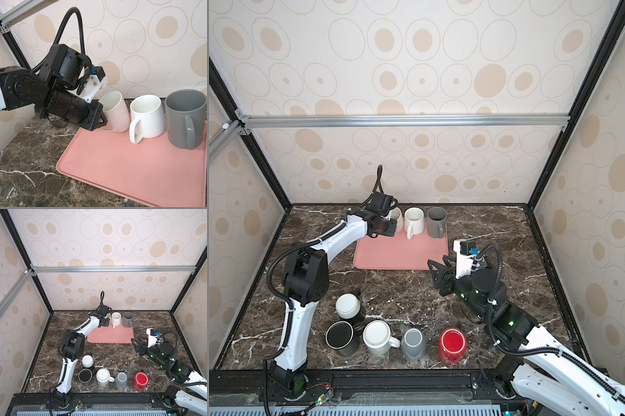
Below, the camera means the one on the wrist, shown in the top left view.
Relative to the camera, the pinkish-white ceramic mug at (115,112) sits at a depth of 46.9 cm.
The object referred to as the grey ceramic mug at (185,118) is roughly 13.3 cm long.
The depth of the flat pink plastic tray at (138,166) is 41.4 cm.
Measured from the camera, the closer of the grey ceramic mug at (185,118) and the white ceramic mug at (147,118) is the grey ceramic mug.
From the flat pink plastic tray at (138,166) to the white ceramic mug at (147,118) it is 11.9 cm.
